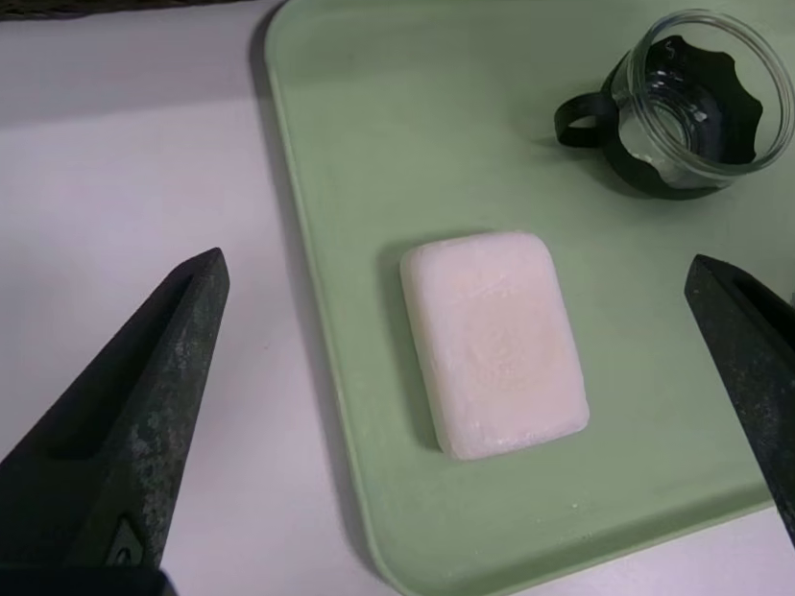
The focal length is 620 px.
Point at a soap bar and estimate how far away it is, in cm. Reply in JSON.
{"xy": [494, 343], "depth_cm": 24.0}
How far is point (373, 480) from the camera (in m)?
0.25
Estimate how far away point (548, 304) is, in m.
0.25
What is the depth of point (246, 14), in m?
0.28
